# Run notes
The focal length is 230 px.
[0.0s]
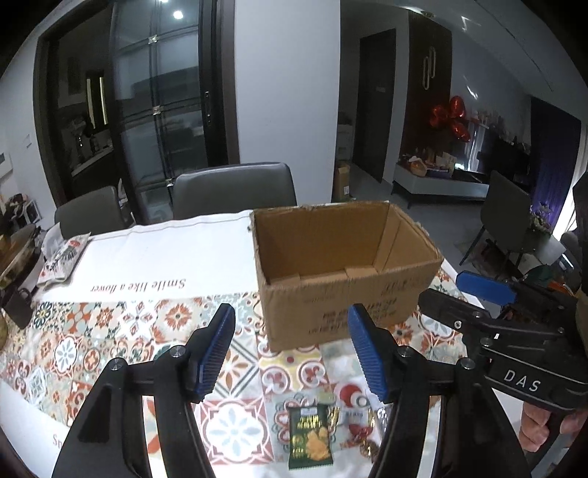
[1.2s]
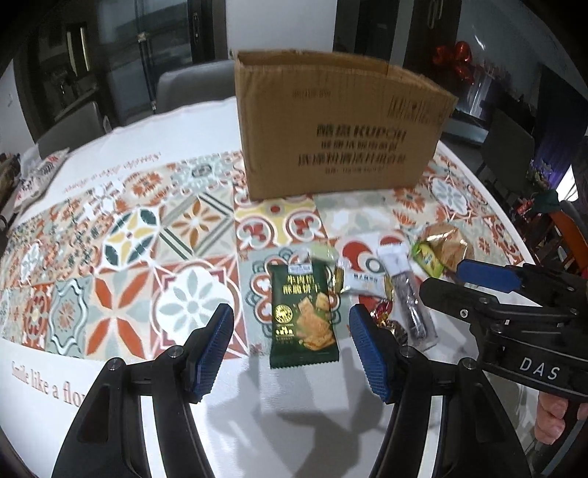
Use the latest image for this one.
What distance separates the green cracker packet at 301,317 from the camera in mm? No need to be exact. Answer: 169 mm
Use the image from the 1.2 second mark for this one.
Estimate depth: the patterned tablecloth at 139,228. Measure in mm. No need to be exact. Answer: 228 mm
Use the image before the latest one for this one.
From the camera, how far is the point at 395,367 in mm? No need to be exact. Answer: 67 mm
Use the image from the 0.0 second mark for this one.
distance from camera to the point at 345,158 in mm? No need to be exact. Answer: 3390 mm
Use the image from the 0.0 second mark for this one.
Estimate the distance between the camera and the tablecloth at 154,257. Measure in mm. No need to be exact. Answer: 470 mm
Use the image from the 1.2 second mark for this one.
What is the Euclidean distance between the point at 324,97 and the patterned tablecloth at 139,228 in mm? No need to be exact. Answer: 244 mm
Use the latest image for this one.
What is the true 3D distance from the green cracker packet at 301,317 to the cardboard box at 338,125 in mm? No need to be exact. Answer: 170 mm
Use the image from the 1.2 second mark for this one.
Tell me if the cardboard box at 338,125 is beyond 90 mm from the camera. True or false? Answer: true
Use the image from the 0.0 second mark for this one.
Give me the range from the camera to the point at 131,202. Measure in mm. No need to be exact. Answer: 1301 mm
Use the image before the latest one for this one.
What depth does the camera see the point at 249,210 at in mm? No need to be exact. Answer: 616 mm
